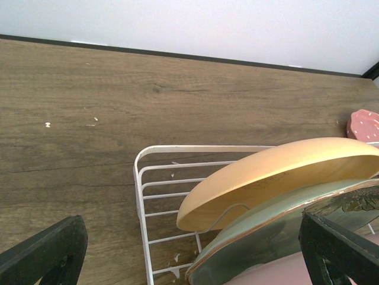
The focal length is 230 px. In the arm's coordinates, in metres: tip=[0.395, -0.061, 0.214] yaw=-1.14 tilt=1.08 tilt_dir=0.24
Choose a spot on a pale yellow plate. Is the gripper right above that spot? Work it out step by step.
Pale yellow plate: at (278, 172)
Where the gripper would land: (134, 277)
Gap right in the image ≈ 0.060 m
Gap up in the image ≈ 0.043 m
Image right, in the arm's axes = (cos(yaw), sin(yaw)) = (cos(-1.14), sin(-1.14)) = (0.418, -0.909)
Image up, in the arm's axes = (-sin(yaw), cos(yaw)) = (0.909, 0.418)
Move = gap right × image right + gap up × image up = 0.060 × (0.418, -0.909) + 0.043 × (0.909, 0.418) = (0.064, -0.037) m
New position = tip + move = (0.395, -0.061) + (0.064, -0.037) = (0.459, -0.098) m
Length of the move = √(0.064² + (-0.037)²) = 0.074 m
Lined up (within 0.02 m)? 0.074 ≥ 0.02, so no
